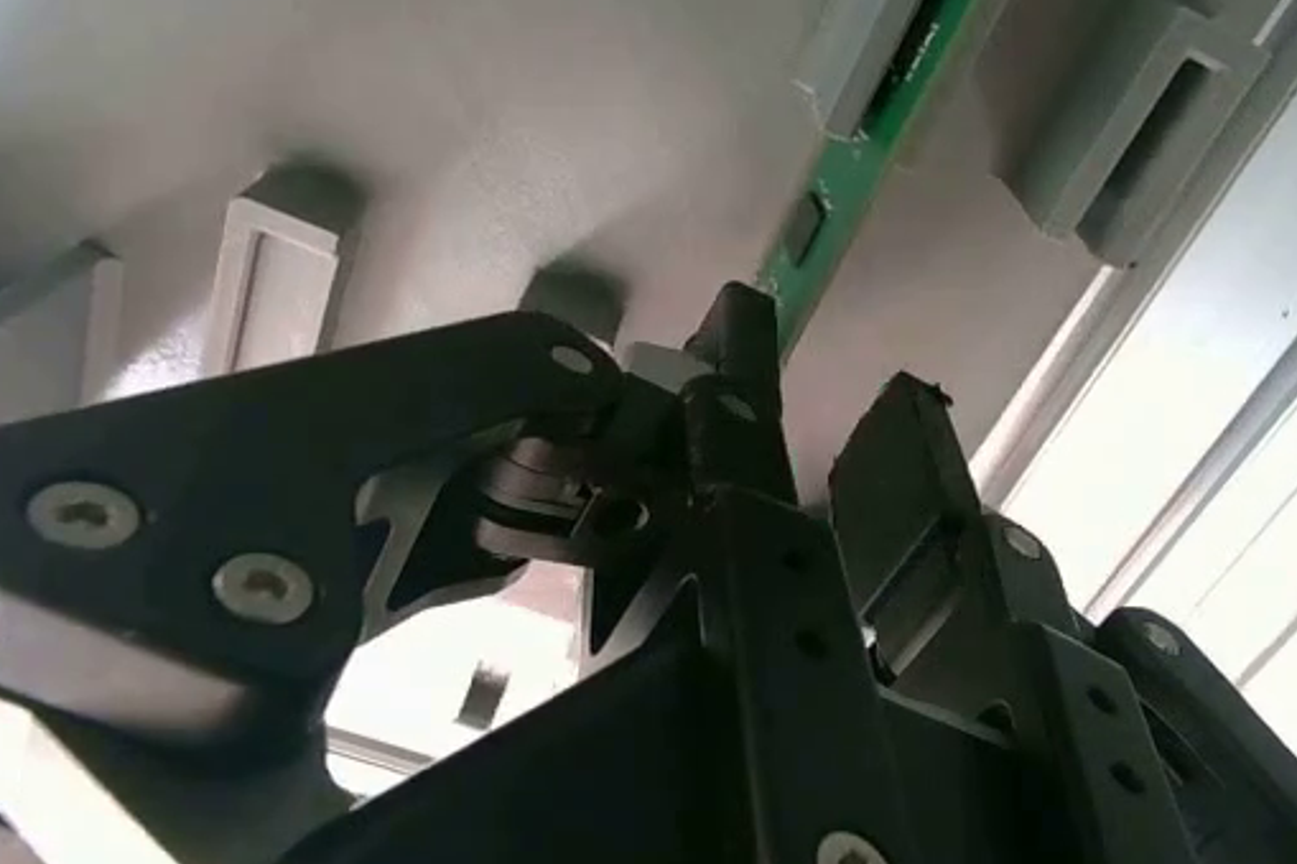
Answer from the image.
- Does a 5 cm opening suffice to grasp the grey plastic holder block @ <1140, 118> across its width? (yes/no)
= Yes
